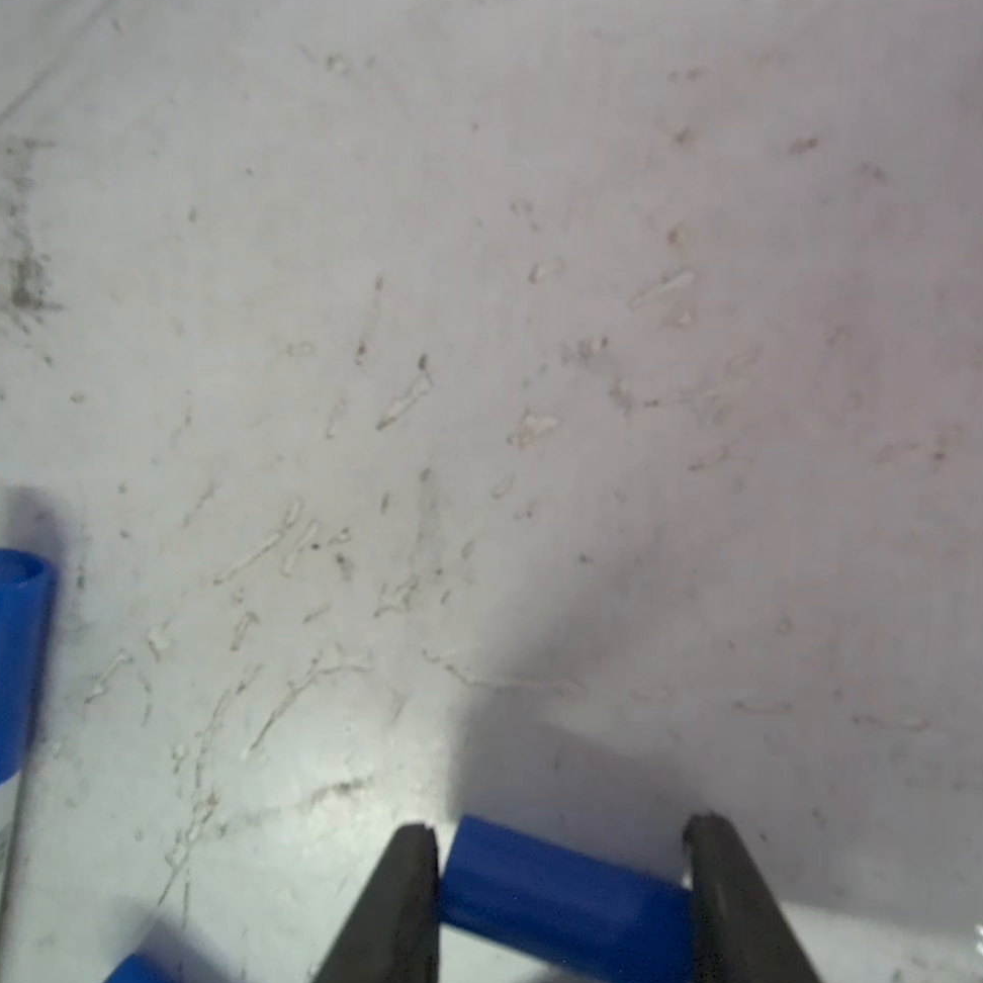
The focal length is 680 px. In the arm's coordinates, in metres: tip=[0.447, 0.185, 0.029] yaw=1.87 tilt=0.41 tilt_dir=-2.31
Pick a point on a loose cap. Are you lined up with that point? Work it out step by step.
Loose cap: at (565, 909)
Where the gripper would land: (550, 856)
Error right in the picture ≈ 0.004 m
Error up in the picture ≈ -0.002 m
Picture right, in the arm's axes = (cos(yaw), sin(yaw)) = (cos(1.87), sin(1.87)) = (-0.295, 0.956)
Picture up, in the arm's axes = (-sin(yaw), cos(yaw)) = (-0.956, -0.295)
Move = error right * picture right + error up * picture up = 0.004 * (-0.295, 0.956) + (-0.002) * (-0.956, -0.295) = (0.001, 0.004) m
Target = tip + move = (0.447, 0.185) + (0.001, 0.004) = (0.448, 0.189) m
Distance to move = sqrt(0.001^2 + 0.004^2) = 0.004 m
Lined up (within 0.02 m)? 0.004 < 0.02, so yes
